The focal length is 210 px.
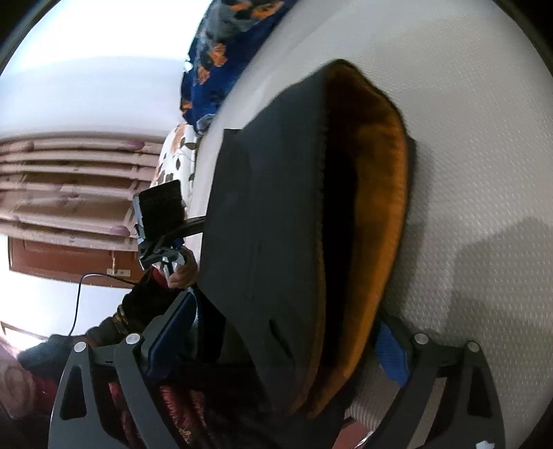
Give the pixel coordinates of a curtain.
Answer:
(69,185)

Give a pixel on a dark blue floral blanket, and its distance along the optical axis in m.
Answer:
[221, 61], 0.398 m

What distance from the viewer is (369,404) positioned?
0.092 metres

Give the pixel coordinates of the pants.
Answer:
[269, 213]

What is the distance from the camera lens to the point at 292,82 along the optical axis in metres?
0.206

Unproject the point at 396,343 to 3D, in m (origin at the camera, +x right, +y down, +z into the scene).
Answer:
(0.048, 0.043, 0.066)

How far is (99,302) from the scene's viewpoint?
105.1cm

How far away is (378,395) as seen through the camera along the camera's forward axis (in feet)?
0.291

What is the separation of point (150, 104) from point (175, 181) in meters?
0.818

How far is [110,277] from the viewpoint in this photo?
43.38 inches

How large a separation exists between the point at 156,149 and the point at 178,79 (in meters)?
0.648

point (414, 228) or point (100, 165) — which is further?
point (100, 165)

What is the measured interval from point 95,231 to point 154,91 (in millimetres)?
937

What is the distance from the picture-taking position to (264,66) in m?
0.297

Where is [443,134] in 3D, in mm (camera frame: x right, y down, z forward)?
(86, -51, 74)

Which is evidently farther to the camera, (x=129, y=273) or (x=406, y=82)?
(x=129, y=273)

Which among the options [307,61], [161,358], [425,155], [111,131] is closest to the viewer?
[161,358]

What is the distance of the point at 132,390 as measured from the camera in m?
0.041

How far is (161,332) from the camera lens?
72 millimetres

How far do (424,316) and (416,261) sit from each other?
2.8 centimetres
